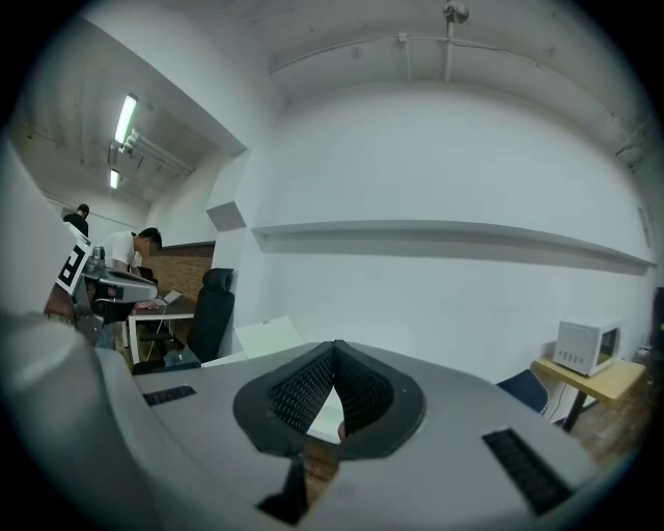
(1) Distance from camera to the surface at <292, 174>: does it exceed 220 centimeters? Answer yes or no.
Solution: no
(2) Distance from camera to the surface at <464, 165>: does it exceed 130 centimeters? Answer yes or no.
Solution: no
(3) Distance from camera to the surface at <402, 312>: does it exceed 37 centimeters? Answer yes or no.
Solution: yes
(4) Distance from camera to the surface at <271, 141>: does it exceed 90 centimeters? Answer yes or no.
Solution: yes
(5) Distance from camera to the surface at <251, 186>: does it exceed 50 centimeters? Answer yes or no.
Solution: yes
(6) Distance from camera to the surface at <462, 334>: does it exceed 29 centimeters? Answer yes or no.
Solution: yes
